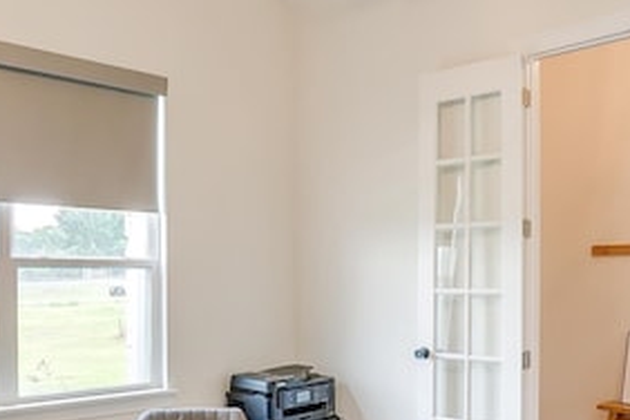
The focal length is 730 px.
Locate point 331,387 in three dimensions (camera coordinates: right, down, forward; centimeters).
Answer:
(10, 105, 422)

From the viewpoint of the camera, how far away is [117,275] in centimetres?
389

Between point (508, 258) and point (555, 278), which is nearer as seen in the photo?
point (508, 258)

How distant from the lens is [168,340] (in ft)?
12.9

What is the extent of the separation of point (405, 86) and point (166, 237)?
156 cm

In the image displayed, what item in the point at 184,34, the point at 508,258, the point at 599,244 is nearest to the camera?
the point at 508,258

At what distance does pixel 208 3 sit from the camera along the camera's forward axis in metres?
4.29

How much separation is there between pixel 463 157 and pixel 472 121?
0.18 meters

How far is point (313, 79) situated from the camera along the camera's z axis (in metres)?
4.64

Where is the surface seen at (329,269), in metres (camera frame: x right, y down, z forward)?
(0.09, 0.37, 4.46)

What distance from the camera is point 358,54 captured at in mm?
4398

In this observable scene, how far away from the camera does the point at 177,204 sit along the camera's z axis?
4.03 metres

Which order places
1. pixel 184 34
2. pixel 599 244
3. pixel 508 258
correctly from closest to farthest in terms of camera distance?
pixel 508 258, pixel 184 34, pixel 599 244

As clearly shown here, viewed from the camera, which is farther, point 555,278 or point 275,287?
point 555,278

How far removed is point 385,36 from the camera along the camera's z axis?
14.0 feet

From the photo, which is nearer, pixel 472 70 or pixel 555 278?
pixel 472 70

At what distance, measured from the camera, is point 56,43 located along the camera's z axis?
3.63 m

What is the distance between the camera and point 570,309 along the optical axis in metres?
5.29

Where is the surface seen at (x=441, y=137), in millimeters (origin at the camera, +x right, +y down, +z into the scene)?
(668, -373, 3891)

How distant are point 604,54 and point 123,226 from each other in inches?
139

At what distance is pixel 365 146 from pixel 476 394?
157 centimetres

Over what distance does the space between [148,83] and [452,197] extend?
67.1 inches

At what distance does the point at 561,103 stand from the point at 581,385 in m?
2.06
